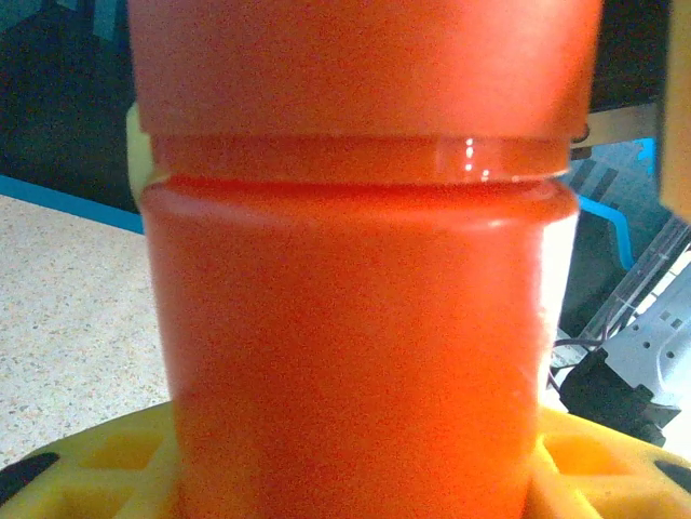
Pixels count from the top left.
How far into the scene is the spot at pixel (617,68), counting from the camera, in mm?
approximately 95 millimetres
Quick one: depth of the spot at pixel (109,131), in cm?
approximately 56.6 centimetres
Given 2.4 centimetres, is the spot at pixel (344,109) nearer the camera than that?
no
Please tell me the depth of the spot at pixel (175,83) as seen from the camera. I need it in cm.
approximately 5.0 centimetres
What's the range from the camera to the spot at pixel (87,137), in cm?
approximately 56.9 centimetres
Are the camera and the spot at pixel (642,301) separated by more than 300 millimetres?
yes
